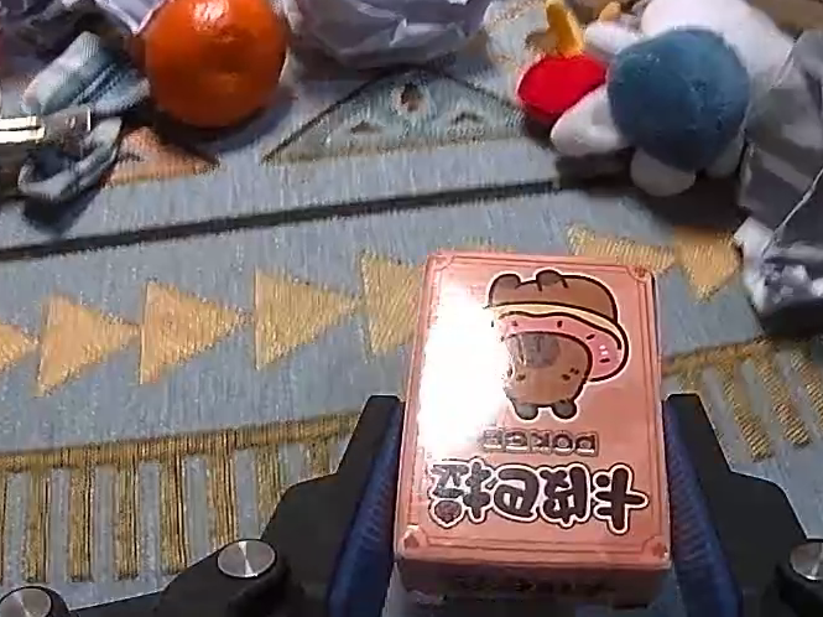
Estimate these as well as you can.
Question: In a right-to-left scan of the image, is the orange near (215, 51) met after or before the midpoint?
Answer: after

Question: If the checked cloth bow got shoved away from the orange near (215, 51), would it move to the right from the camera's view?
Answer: no

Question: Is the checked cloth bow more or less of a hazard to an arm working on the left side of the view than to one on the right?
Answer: more

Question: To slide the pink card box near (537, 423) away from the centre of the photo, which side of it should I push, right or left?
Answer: left

